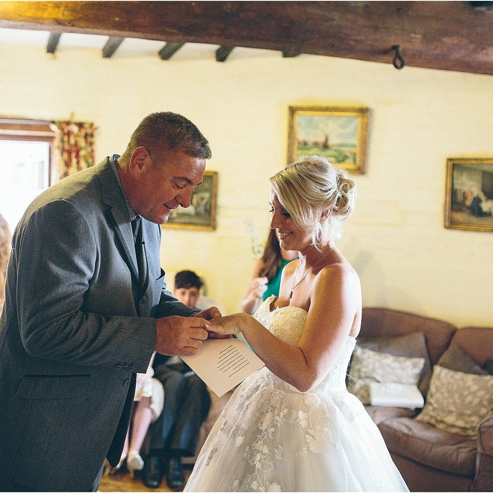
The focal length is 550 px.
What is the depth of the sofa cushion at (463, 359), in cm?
394.3
